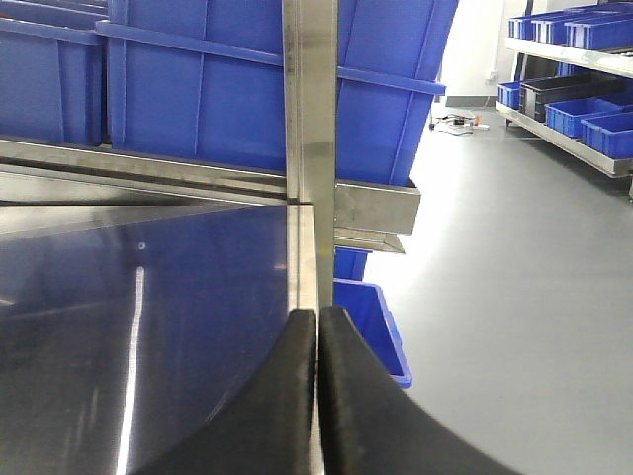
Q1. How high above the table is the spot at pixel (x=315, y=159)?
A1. Its height is 0.061 metres.

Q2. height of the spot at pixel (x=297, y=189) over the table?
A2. It's 0.019 metres up.

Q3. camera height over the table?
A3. It's 0.233 metres up.

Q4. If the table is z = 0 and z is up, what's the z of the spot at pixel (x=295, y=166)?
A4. It's 0.050 metres up.

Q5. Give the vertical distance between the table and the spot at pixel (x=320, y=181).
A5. It's 0.031 metres up.

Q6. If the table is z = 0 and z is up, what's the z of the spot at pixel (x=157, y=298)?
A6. It's 0.000 metres up.

